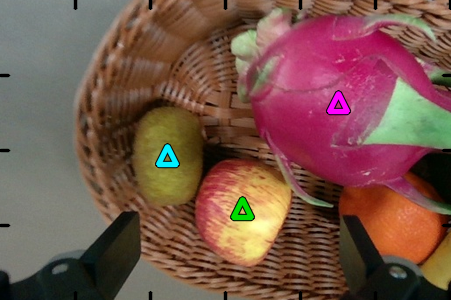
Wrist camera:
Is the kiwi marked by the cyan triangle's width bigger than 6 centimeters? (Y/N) N.
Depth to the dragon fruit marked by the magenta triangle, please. 17.0 centimeters.
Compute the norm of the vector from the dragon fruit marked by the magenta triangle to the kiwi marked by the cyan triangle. 11.0 centimeters.
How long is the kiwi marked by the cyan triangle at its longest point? 6.4 centimeters.
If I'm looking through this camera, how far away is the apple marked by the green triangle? 21.7 centimeters.
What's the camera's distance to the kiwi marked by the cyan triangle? 21.1 centimeters.
